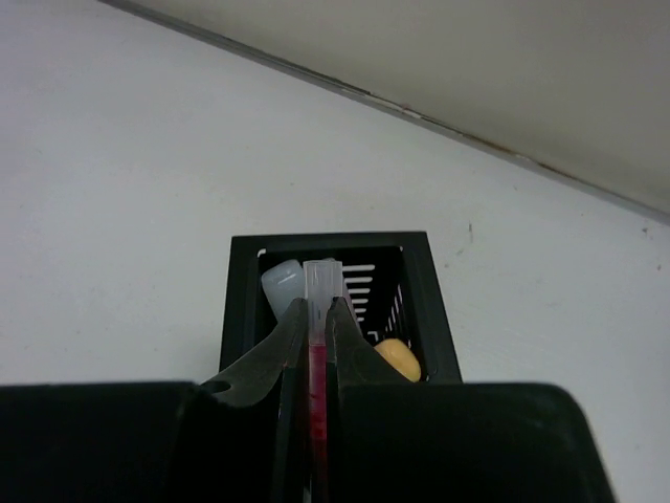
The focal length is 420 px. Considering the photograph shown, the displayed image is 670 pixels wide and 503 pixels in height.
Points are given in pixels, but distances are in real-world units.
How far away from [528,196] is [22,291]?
477 mm

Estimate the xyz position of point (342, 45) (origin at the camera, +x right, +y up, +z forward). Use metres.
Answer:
(0.007, 0.260, 0.513)

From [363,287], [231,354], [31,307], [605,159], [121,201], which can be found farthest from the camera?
[605,159]

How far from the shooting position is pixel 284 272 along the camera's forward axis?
21.6 centimetres

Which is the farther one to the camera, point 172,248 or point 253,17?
point 253,17

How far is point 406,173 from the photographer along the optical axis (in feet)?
1.45

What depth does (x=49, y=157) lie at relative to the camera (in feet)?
1.43

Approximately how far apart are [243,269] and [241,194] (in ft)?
0.73

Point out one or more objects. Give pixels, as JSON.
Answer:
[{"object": "red clear-capped pen", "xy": [317, 278]}]

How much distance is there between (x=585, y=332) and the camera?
0.34 meters

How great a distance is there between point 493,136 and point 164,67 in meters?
0.43

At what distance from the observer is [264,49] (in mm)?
579

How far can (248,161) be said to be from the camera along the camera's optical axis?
0.44m

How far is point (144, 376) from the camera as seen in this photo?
11.96 inches

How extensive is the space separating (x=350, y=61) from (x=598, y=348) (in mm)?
421

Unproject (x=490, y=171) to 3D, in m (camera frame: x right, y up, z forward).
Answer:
(0.167, 0.090, 0.449)

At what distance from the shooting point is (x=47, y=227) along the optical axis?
1.252ft

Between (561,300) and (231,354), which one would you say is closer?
(231,354)
